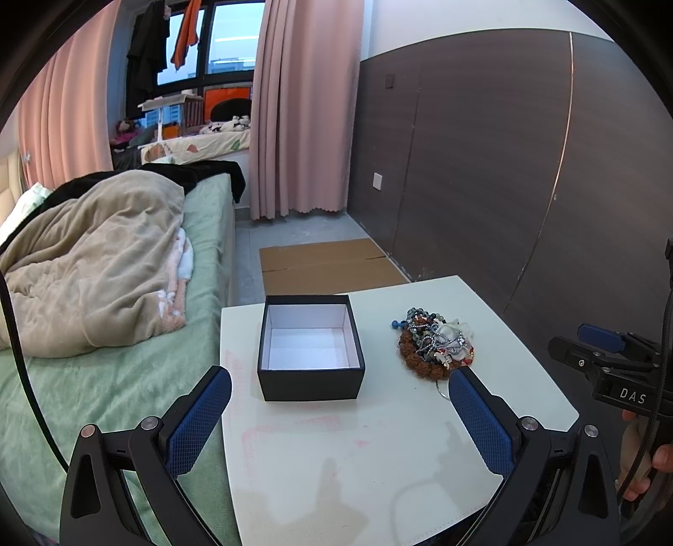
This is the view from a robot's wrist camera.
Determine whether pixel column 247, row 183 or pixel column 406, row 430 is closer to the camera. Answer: pixel column 406, row 430
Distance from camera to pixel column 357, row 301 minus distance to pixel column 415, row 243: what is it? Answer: -30.0 inches
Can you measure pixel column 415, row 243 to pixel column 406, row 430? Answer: 41.1 inches
